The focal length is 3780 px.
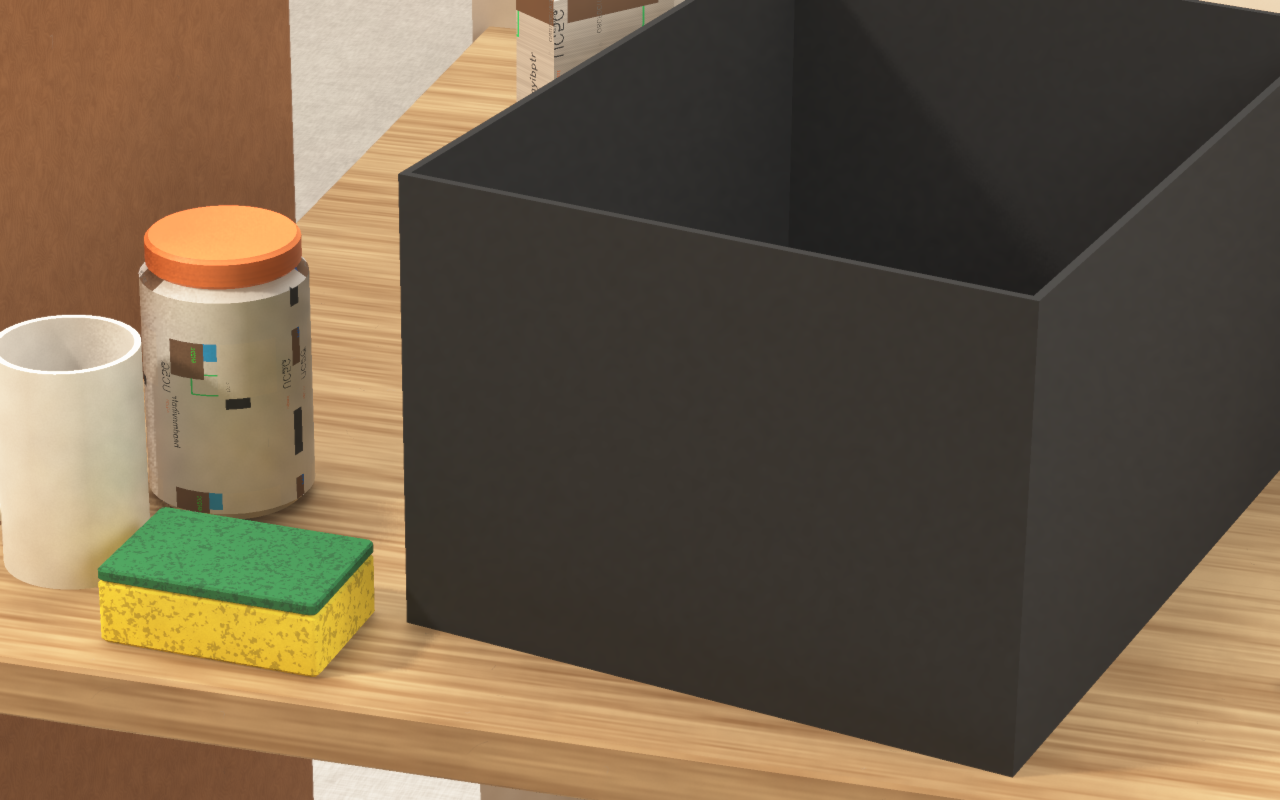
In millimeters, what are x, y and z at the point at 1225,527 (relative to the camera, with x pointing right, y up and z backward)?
(283, -62, -1828)

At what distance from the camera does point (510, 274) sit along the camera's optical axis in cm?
163.9

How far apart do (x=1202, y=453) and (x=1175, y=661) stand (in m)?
0.113

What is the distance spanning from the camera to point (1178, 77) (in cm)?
189.4

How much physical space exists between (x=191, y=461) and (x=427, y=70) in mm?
3464

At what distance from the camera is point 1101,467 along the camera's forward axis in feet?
5.370

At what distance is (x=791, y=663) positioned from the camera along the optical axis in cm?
164.4

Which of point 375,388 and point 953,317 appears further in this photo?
point 375,388

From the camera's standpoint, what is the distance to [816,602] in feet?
5.336

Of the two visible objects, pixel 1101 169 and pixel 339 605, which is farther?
pixel 1101 169

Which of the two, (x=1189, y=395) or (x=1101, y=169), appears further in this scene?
(x=1101, y=169)

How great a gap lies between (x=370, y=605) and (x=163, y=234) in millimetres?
214

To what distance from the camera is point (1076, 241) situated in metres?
1.955

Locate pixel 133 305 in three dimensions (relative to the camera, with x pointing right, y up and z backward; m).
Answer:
(-0.317, 0.059, -2.364)

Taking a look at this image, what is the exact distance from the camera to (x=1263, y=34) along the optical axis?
1864mm

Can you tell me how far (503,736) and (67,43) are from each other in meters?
0.725

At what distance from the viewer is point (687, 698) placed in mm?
1674
